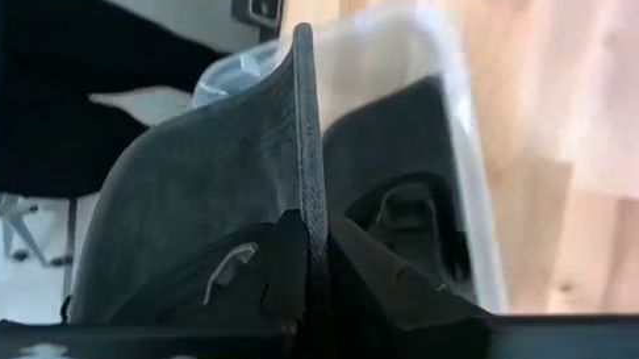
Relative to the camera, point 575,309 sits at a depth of 34.3 centimetres.
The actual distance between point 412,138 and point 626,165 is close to 14.9 centimetres.
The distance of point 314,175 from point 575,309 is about 31.9 centimetres.
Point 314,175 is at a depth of 10.7 centimetres.
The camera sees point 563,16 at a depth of 33.2 centimetres.
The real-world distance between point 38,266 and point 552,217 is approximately 247.3 centimetres.
